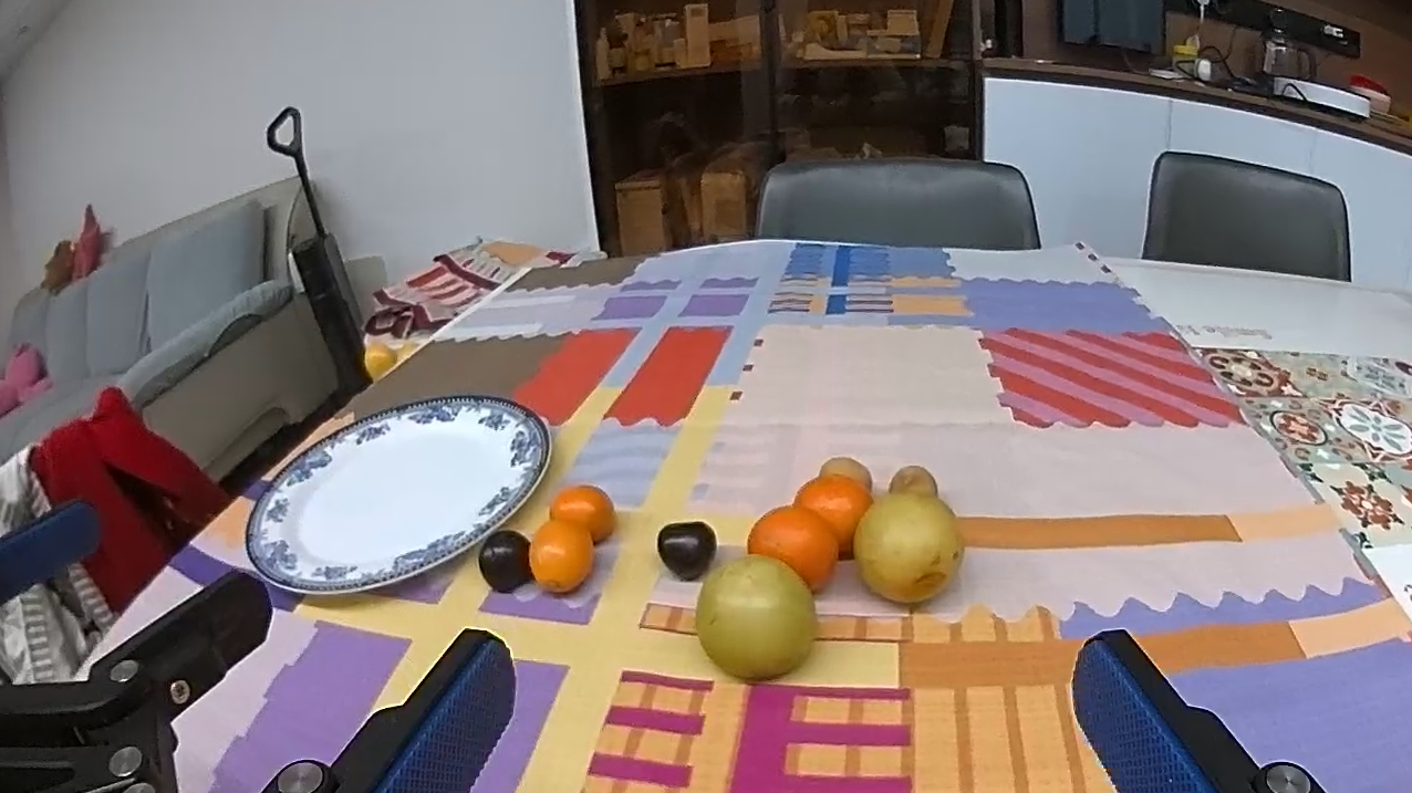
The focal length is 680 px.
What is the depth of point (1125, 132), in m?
1.13
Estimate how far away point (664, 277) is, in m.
0.76
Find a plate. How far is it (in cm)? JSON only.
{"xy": [411, 487], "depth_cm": 39.0}
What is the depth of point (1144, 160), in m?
1.15
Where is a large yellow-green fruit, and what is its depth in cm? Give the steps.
Position in the image: (756, 606)
Edges: (738, 559), (772, 677)
Span in the image = sqrt((772 - 738)^2 + (677 - 559)^2) = 123 px
Actual span ≈ 4.8 cm
Depth = focal length * actual span / span in the image = 680 * 4.8 / 123 = 26.5 cm
